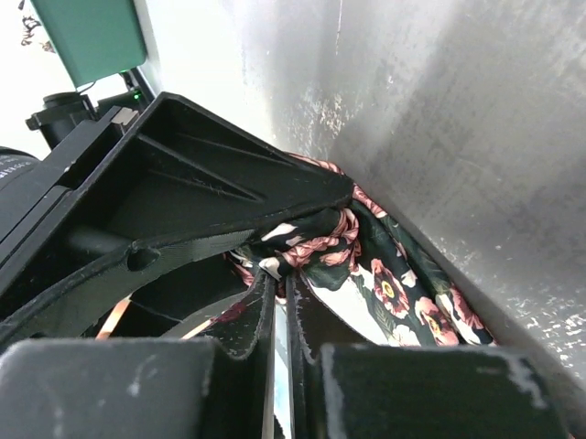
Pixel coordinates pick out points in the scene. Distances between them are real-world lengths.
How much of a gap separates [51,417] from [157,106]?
0.383 ft

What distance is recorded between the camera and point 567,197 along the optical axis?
7.3 cm

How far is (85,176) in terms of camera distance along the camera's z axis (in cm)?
11.9

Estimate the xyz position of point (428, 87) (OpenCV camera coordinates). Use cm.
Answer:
(3.5, -3.5, 9.2)

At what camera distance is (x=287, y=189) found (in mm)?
130

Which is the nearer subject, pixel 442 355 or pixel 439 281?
pixel 442 355

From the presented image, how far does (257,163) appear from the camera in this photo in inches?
5.29

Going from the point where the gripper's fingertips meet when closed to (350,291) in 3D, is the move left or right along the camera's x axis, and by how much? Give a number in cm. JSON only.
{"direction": "right", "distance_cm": 3.3}

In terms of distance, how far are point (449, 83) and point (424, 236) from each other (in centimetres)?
5.0

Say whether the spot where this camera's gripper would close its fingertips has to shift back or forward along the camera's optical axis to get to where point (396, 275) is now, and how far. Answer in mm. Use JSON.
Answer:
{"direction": "back", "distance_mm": 18}

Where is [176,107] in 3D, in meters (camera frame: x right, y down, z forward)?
(-0.043, -0.043, 0.133)

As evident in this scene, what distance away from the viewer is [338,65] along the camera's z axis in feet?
0.39

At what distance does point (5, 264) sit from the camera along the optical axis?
87mm

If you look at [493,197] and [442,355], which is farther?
[493,197]

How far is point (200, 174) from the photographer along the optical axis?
12.3cm

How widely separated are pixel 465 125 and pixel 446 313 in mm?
59

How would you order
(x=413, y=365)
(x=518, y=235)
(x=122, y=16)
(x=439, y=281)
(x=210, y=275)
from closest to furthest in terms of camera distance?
1. (x=413, y=365)
2. (x=518, y=235)
3. (x=439, y=281)
4. (x=210, y=275)
5. (x=122, y=16)

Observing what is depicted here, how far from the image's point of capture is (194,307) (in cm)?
15.1

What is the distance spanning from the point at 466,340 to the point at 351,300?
0.276 feet

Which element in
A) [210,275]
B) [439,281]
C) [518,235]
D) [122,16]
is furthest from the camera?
[122,16]

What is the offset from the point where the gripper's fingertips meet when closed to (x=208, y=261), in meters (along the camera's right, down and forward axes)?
(-0.035, -0.003, 0.013)

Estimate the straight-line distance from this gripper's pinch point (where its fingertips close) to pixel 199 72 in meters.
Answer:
0.18

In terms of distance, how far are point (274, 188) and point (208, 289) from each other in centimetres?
5.7

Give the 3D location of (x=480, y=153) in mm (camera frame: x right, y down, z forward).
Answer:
(46, -17, 87)

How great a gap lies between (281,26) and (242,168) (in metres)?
0.06

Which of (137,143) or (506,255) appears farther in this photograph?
(137,143)

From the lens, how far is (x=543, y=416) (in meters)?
0.03
